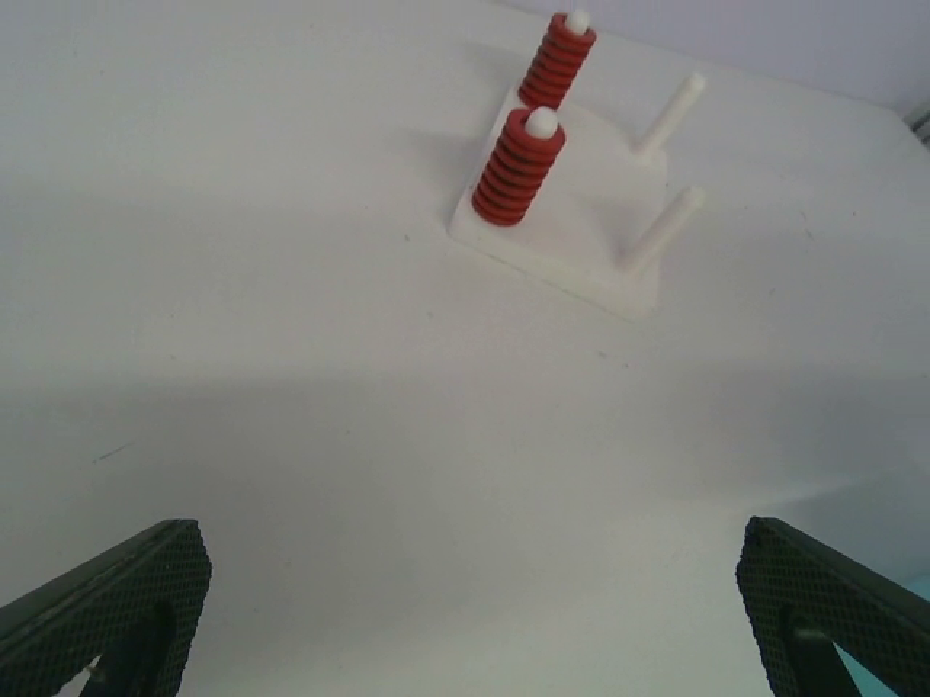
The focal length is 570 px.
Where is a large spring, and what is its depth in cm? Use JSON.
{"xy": [531, 141], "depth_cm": 25.7}
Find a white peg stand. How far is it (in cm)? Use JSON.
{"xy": [599, 202], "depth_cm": 33.7}
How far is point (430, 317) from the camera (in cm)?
26.8
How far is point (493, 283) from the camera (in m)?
0.29
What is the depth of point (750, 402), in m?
0.31
